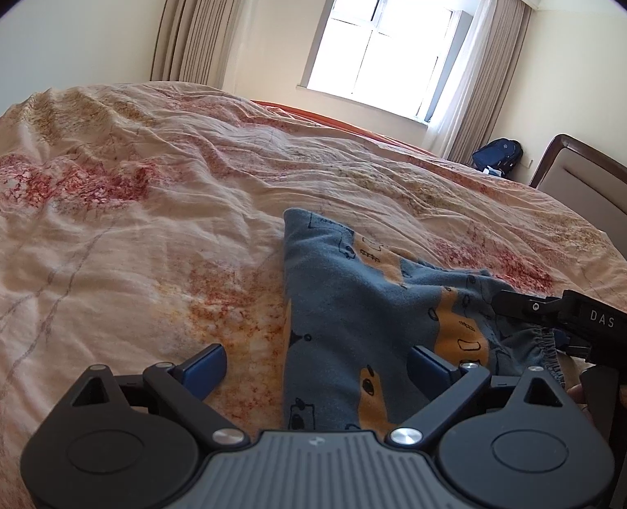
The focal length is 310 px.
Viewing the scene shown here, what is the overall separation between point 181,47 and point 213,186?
2.557 metres

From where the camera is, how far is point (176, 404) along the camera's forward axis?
0.222 feet

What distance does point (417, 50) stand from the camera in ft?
8.983

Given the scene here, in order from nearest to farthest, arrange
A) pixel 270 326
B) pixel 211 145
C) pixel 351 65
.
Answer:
1. pixel 270 326
2. pixel 211 145
3. pixel 351 65

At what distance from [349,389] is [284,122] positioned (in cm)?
56.7

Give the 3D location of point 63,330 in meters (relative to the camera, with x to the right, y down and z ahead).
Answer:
(-0.136, 0.038, 0.119)

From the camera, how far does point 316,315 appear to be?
0.511ft

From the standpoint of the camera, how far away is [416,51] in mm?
2747

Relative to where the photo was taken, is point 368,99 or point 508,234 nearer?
point 508,234

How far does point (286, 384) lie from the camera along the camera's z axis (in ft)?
0.429

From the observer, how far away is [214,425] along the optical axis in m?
0.061

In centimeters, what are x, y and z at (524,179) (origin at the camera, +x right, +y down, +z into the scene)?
(171.4, -65.0, 199.9)

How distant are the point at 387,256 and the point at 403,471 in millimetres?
179

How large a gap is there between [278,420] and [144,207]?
213mm

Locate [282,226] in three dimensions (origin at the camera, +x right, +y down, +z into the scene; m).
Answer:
(-0.027, -0.025, 0.265)

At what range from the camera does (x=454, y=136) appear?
97.69 inches

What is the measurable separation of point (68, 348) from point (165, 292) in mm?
68

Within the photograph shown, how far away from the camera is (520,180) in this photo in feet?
6.693

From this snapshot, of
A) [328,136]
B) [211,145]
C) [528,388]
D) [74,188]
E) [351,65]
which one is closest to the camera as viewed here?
[528,388]

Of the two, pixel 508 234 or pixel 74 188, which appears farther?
pixel 508 234

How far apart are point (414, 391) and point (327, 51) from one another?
11.002 ft

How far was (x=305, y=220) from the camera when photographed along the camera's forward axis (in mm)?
220

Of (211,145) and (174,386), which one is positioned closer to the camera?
(174,386)
